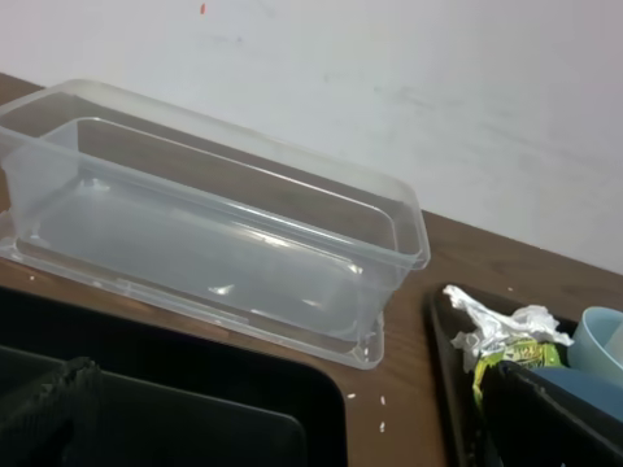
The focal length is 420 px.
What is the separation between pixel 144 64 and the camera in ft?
1.824

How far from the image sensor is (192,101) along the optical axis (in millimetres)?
578

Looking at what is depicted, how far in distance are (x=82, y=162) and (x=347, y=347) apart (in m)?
0.236

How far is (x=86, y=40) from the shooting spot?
54.5 centimetres

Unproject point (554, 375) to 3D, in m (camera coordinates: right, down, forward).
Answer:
(0.182, 0.106, 0.320)

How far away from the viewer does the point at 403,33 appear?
0.523m

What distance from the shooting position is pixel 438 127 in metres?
0.578

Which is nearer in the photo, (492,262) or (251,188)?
(251,188)

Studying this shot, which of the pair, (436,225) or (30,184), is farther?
(436,225)

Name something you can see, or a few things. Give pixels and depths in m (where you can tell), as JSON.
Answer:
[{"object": "black tray", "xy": [201, 378], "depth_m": 0.259}, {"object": "clear tub", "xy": [201, 221]}, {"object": "wrapper", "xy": [514, 353]}, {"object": "napkin", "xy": [499, 322], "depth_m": 0.361}]

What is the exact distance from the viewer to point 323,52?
53.8 centimetres

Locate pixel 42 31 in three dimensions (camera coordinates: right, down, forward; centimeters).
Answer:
(-36.0, -27.0, 54.3)

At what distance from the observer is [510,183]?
61.1 centimetres

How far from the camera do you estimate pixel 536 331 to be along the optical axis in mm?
381

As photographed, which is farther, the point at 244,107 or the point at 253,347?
the point at 244,107

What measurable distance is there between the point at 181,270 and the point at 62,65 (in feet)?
1.415

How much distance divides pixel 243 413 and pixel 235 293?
0.310ft

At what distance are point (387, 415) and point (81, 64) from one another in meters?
0.579
